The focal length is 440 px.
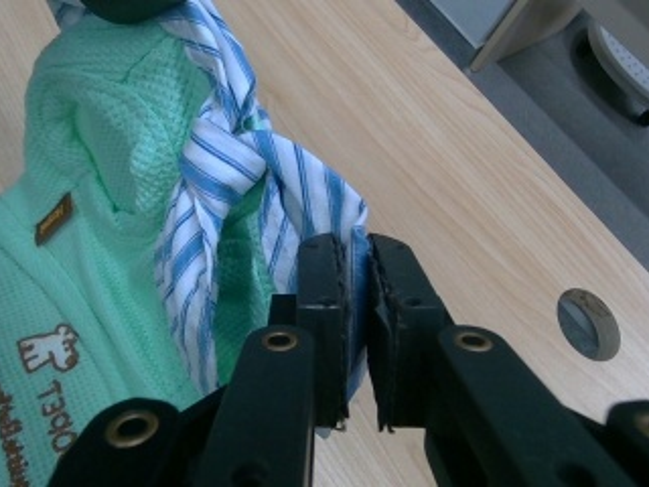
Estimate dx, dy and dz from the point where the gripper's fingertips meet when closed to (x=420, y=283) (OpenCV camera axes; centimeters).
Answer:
(1.1, 0.1, -3.2)

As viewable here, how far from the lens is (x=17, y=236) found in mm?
199

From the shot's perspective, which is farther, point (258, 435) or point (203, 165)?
point (203, 165)

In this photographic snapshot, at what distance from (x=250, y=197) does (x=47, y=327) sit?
0.147 m

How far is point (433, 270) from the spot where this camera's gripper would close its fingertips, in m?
0.173

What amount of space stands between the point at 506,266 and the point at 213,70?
246 millimetres

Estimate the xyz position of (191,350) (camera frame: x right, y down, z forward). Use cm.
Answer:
(-2.7, 2.2, 8.9)

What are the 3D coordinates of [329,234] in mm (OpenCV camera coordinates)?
(1, -2, 90)

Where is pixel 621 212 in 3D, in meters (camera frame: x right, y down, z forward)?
(0.785, -0.083, 1.178)

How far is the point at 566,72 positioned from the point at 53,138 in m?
1.603

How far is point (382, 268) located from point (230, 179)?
3.6cm

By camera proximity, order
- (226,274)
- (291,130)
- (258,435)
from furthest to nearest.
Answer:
1. (291,130)
2. (226,274)
3. (258,435)

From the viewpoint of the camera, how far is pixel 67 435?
175 millimetres

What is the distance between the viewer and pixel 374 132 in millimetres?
312

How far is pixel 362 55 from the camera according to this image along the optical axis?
345mm

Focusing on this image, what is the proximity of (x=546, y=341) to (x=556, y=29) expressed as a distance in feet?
5.118

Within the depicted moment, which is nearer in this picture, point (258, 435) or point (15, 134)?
point (258, 435)

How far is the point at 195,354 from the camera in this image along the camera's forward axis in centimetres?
8.9

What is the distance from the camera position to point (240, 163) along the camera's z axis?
0.092 metres

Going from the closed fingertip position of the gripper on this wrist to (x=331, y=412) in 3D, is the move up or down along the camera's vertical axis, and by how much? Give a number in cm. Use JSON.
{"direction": "down", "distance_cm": 2.3}

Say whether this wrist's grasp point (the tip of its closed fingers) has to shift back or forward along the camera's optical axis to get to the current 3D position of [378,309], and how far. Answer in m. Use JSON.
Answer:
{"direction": "back", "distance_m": 0.031}

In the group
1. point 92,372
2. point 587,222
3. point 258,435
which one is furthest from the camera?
point 587,222

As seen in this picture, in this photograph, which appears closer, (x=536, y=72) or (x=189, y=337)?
(x=189, y=337)

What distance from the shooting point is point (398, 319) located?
73 mm

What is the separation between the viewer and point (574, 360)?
10.84 inches

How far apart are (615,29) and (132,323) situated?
1.235 m

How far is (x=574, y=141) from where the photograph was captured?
1254mm
